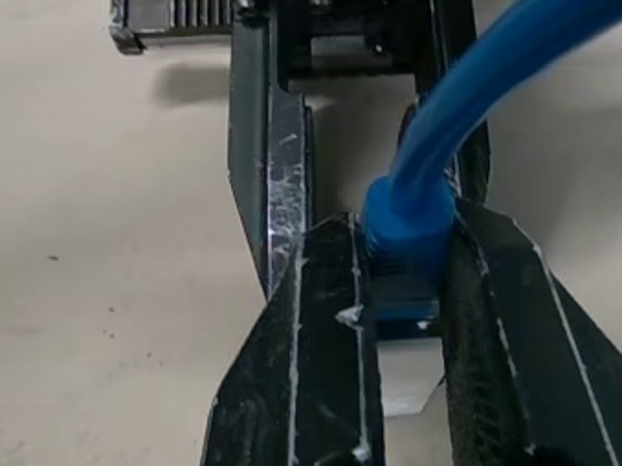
Depth comparison of point (250, 391) and point (153, 432): the farther is point (153, 432).
Depth comparison of point (360, 138) and point (510, 235): the farther is point (360, 138).
Depth comparison of point (340, 44) and point (353, 230): the farther is point (340, 44).
The distance between the lens and point (588, 169) is 0.147 m.
A straight line from point (250, 391) to point (588, 169) would be 0.106 m long.
The distance from point (360, 138) to point (153, 432) is 0.071 m.
The estimated distance from point (510, 235) to point (340, 44) is 0.077 m.
